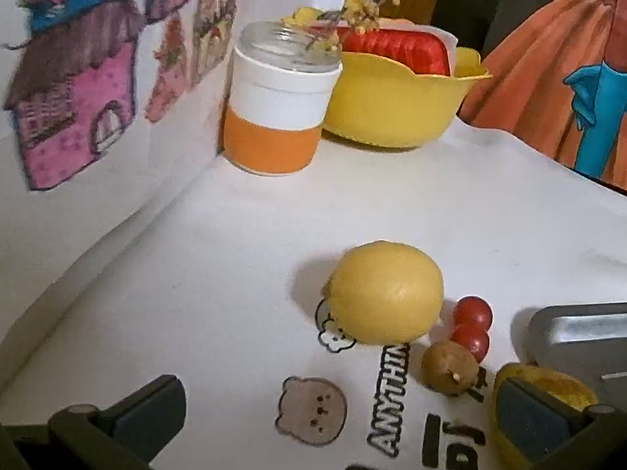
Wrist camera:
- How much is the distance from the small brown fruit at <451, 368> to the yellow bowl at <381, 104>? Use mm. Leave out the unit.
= 260
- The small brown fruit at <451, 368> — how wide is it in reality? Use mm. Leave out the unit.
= 31
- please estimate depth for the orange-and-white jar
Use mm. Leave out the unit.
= 328
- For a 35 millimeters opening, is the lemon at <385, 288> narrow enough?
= No
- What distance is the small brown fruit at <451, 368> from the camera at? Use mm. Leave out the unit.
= 234
